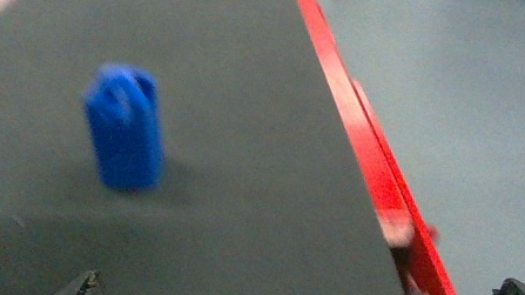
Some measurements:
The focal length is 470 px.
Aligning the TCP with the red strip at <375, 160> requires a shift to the right.
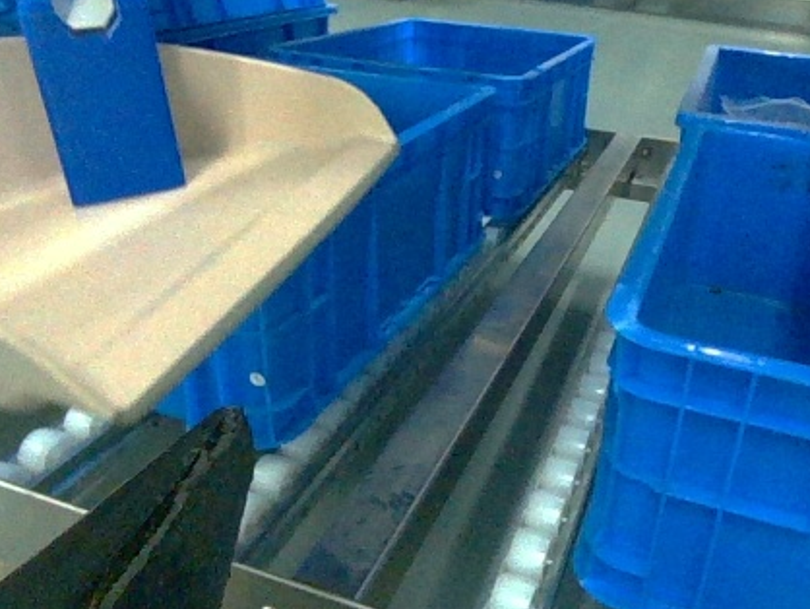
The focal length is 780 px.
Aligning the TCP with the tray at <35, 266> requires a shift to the left.
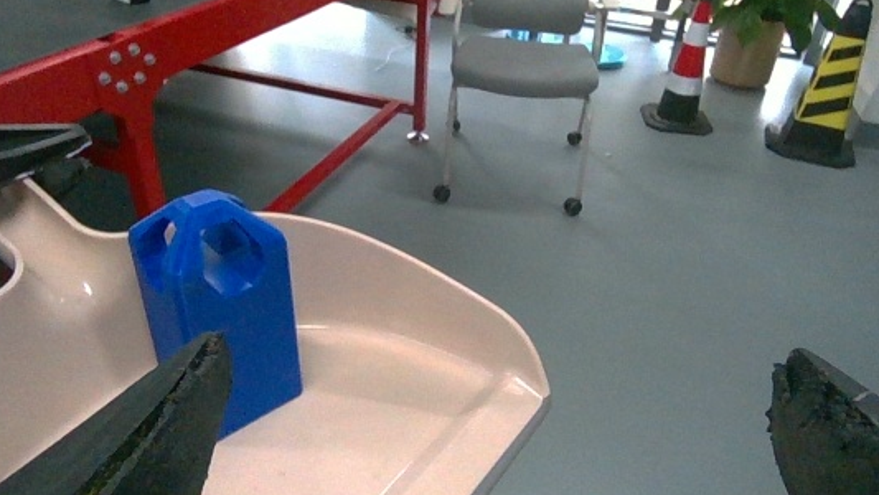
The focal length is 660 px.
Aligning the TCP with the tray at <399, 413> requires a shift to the left.
